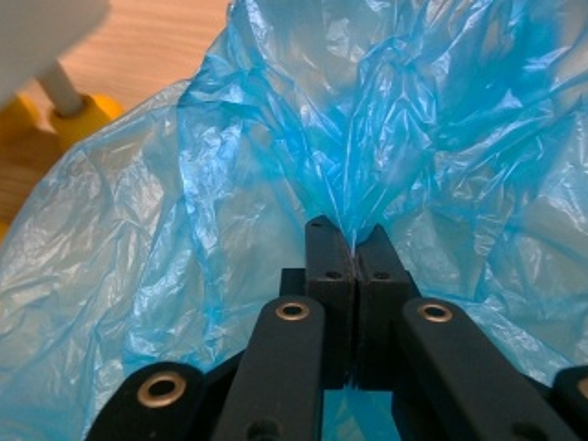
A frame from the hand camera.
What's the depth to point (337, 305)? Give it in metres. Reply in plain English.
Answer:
Point (337, 305) sits 0.079 metres from the camera.
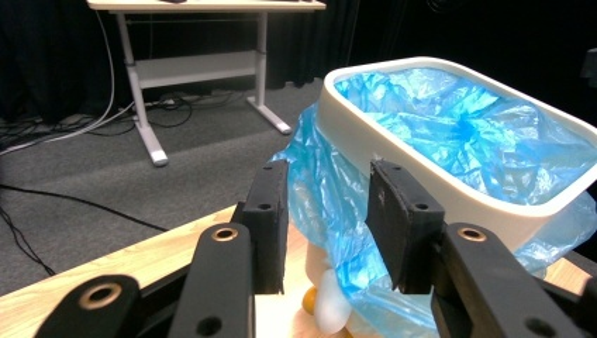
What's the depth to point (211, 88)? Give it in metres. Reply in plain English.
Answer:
Point (211, 88) sits 2.146 metres from the camera.
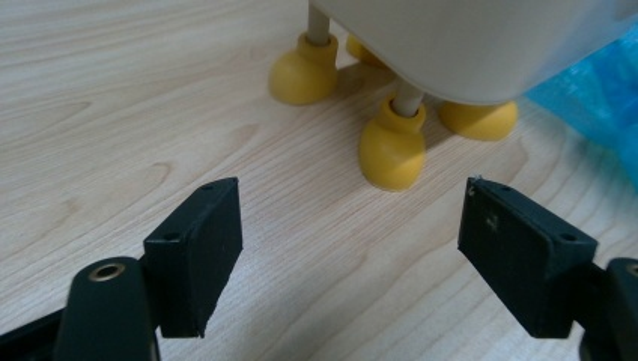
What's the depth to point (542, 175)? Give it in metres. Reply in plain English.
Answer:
Point (542, 175) sits 0.187 metres from the camera.
